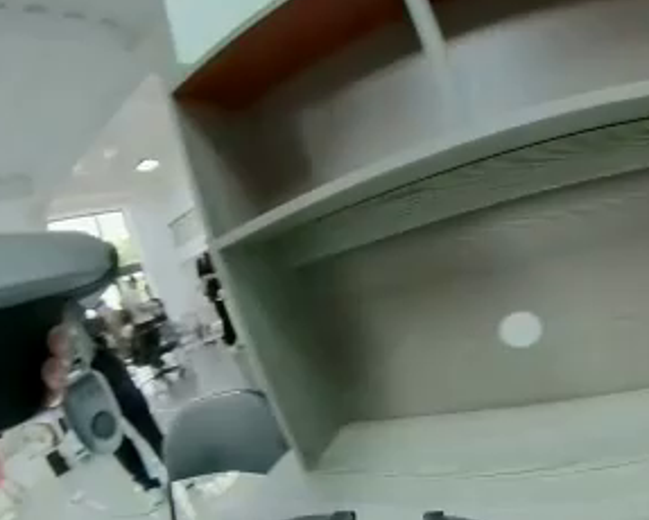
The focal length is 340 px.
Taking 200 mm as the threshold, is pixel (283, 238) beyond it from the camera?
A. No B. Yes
B.
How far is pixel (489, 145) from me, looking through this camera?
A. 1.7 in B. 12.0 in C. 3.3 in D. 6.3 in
B.
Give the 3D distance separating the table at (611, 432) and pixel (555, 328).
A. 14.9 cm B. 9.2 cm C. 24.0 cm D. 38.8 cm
A.
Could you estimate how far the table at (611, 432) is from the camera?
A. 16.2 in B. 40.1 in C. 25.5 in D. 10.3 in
D.
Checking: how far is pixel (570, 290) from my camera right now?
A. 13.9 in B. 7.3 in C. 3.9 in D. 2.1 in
A.
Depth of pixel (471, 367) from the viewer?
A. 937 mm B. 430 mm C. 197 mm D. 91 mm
B.
